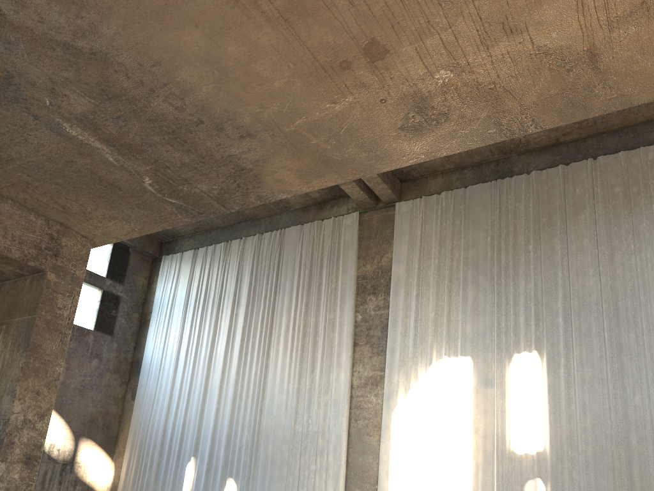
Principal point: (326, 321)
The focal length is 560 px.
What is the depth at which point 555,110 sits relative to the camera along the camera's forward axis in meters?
3.95

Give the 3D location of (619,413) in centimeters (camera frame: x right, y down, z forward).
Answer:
(539, 170, 1035)

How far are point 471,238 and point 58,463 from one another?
508 inches

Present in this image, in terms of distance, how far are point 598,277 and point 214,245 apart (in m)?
11.2

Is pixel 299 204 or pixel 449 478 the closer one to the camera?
pixel 449 478

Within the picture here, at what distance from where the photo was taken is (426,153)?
455cm

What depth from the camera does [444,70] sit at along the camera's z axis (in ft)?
12.1

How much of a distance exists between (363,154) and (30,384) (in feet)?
13.7

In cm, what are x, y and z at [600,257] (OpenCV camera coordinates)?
(552, -129, 1133)

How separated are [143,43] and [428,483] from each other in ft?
33.6

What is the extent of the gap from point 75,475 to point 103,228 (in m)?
12.4

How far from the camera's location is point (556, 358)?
11230mm

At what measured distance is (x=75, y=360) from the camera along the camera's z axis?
1677 cm

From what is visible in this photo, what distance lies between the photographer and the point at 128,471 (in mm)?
16795

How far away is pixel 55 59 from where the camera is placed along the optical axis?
3890mm

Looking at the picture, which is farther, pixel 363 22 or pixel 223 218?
pixel 223 218

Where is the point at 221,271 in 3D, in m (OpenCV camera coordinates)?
(-3.24, -1.54, 17.29)

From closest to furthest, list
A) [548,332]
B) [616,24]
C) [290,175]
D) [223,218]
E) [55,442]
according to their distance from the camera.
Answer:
[616,24]
[290,175]
[548,332]
[55,442]
[223,218]

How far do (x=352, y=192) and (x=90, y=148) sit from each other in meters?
10.2

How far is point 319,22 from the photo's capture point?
3.40 metres

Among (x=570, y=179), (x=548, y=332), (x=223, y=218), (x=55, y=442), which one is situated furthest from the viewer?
(x=223, y=218)

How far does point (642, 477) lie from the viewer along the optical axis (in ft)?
32.2

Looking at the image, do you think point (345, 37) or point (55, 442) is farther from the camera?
point (55, 442)
